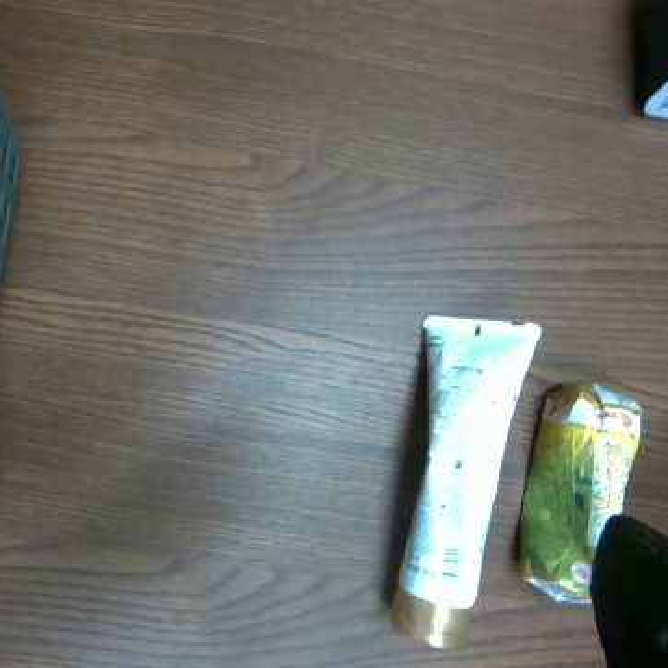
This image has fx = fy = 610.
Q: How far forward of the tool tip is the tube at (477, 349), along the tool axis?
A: Around 0.285 meters to go.
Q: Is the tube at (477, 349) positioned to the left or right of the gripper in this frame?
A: Right for the tube at (477, 349).
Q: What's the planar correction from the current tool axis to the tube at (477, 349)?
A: You'd move 0.139 meters to the right and 0.112 meters down.
